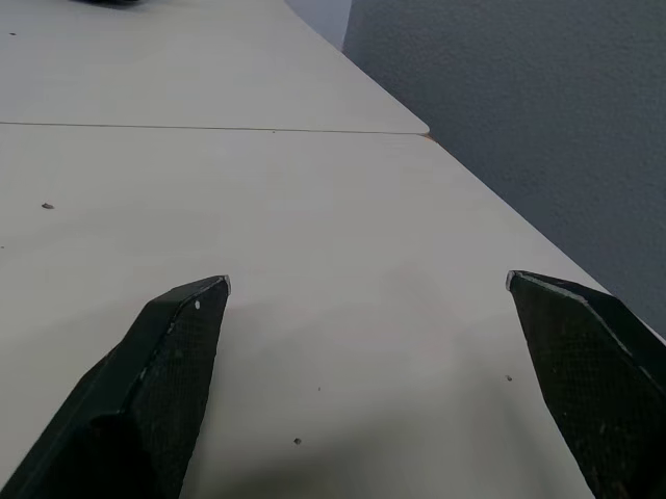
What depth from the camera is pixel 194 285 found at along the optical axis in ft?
0.294

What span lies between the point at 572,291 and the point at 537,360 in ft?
0.063

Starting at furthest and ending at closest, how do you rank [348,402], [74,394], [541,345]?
[348,402], [541,345], [74,394]

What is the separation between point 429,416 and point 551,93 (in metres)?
0.409

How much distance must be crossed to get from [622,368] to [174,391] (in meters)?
0.073

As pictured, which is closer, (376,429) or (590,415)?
(590,415)

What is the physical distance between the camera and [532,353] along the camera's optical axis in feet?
0.299

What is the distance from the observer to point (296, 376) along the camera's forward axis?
112mm

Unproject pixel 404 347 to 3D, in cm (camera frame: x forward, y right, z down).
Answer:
(12.8, 2.3, 3.1)

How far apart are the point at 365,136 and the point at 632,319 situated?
0.667 feet

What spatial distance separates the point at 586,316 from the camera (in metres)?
0.072

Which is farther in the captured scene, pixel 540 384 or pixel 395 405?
pixel 395 405

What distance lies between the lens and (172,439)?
0.068 m

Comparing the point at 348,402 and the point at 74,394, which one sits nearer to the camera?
the point at 74,394

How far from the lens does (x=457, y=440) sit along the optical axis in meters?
0.105

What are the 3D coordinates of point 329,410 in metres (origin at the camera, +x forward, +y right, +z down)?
(0.107, -0.001, 0.042)

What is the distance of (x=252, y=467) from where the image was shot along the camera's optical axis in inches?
3.54

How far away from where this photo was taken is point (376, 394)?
113mm

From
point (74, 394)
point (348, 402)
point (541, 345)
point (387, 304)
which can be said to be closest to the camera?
point (74, 394)

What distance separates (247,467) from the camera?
0.090 meters

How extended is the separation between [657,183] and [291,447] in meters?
0.388

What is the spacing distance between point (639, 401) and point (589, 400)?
1.1cm

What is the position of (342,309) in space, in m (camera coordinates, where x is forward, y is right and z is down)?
(0.134, 0.004, 0.019)
